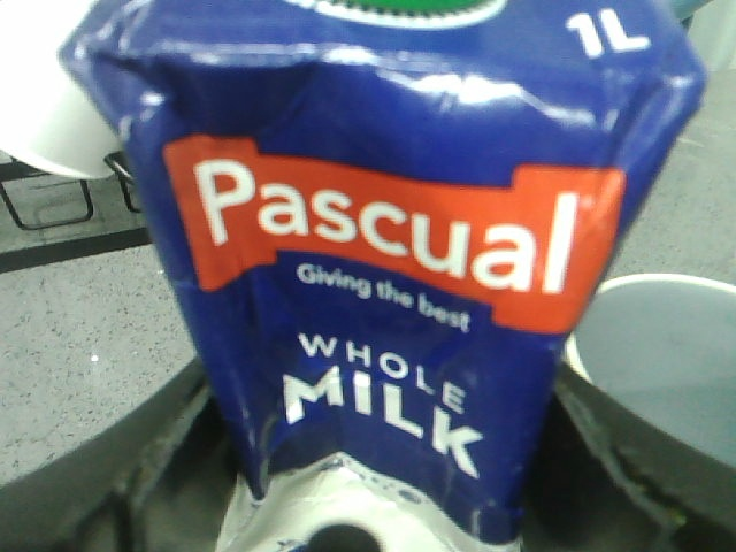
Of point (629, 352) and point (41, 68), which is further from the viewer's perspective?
point (41, 68)

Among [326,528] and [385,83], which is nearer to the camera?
[385,83]

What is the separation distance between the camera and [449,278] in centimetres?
6.6

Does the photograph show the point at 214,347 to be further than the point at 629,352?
No

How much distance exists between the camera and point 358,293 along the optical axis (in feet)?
0.235

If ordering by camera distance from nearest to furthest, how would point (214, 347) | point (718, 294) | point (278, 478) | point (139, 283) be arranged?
point (214, 347) → point (278, 478) → point (718, 294) → point (139, 283)

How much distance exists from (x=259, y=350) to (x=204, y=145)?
0.032m

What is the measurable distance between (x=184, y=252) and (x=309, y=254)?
15 millimetres

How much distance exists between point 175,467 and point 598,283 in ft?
0.200

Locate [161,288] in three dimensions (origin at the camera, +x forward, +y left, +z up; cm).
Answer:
(33.4, 12.2, -2.2)

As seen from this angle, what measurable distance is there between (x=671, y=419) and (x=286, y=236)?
19.1 centimetres

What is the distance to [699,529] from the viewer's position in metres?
0.061

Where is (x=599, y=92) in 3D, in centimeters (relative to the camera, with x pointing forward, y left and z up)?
(5.4, -2.2, 1.5)

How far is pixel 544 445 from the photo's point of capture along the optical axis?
89 mm

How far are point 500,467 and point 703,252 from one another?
14.12 inches

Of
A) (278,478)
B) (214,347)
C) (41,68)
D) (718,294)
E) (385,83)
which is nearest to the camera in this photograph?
(385,83)

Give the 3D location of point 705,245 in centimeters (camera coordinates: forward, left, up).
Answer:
(38.5, -22.8, 0.3)

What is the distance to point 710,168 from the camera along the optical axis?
0.483 metres

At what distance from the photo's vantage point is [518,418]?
0.252ft

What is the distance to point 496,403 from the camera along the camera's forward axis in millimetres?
75

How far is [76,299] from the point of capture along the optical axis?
12.73 inches

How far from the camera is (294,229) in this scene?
68 millimetres
